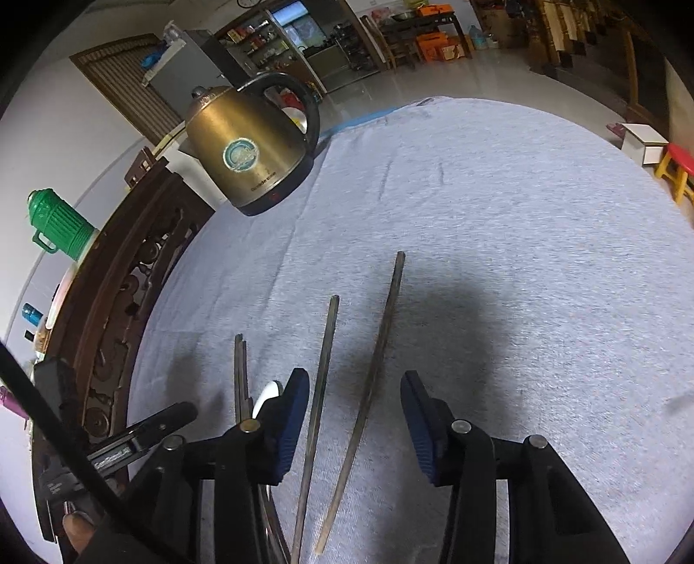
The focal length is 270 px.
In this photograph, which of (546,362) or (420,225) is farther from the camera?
(420,225)

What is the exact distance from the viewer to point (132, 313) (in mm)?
446

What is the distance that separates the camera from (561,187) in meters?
0.176

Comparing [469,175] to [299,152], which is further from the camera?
[299,152]

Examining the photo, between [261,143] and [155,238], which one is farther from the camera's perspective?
[155,238]

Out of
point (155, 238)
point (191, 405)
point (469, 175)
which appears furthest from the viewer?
point (155, 238)

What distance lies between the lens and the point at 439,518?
117mm

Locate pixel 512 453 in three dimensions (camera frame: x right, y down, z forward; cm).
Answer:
(5.0, 4.6, 6.3)

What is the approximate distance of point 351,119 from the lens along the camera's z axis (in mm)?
441

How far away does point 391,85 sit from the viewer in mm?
2223

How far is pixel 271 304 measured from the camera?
270mm

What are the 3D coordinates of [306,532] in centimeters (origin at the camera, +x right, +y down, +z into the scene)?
(-3.4, 16.7, 14.3)

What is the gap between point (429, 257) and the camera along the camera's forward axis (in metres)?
0.209

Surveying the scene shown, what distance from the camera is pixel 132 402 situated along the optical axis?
34.7 cm

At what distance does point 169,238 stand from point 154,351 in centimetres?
37.2

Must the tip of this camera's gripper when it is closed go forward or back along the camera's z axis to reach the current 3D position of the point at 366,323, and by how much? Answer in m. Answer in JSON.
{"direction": "forward", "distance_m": 0.078}

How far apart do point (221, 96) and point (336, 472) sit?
0.460 metres

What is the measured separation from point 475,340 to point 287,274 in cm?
20.0

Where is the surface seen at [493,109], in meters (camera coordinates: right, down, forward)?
(0.213, -0.295, 0.275)

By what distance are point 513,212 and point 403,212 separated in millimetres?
107

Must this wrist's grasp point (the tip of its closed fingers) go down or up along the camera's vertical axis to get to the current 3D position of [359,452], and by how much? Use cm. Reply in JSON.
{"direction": "down", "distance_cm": 6.2}

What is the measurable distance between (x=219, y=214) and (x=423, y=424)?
22.73 inches

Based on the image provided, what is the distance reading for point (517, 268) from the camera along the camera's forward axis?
0.554 feet

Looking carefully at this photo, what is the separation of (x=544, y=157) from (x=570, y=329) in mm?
200

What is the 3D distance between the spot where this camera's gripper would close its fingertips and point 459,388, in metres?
0.073

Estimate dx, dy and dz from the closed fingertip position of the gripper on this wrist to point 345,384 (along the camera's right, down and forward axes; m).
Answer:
(-0.005, 0.020, 0.061)

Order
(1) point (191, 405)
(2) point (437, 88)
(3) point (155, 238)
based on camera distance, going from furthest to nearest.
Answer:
(2) point (437, 88)
(3) point (155, 238)
(1) point (191, 405)
